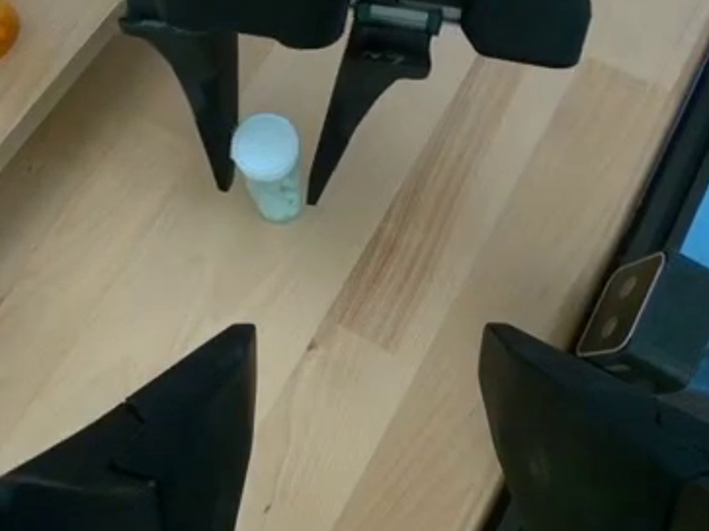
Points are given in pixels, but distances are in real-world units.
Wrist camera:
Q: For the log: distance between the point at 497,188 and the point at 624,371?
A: 10.5 centimetres
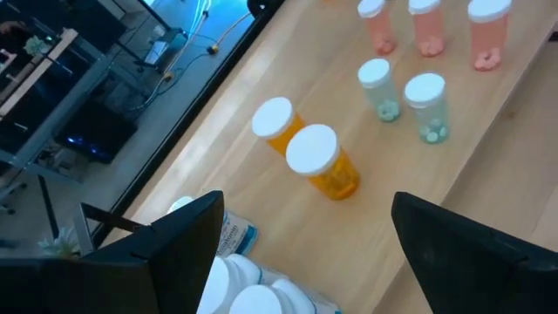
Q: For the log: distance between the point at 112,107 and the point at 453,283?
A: 335.7 centimetres
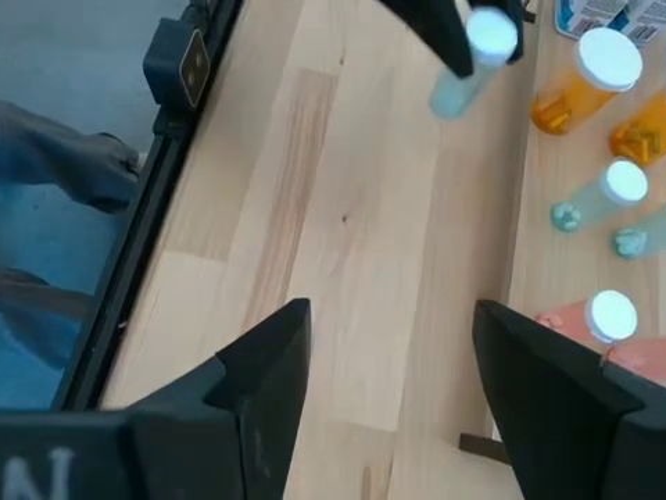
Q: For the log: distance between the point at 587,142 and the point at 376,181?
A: 16.7 centimetres
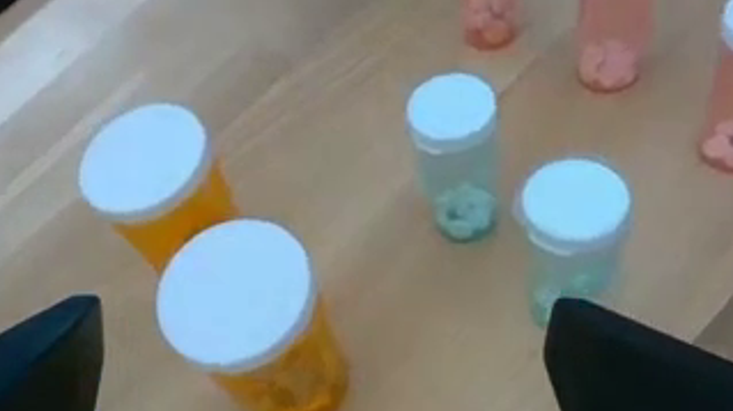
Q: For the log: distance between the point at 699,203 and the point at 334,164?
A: 13.0 centimetres
